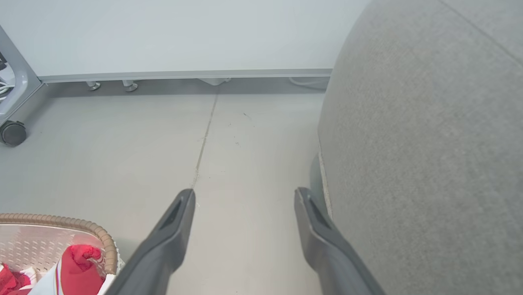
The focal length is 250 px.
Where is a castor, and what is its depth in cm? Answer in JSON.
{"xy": [10, 133], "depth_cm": 55.9}
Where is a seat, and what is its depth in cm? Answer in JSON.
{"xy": [446, 149], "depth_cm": 12.3}
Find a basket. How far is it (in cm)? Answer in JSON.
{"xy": [22, 219], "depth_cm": 27.1}
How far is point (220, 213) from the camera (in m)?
0.427
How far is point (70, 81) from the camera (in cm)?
63.1
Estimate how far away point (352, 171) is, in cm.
22.5
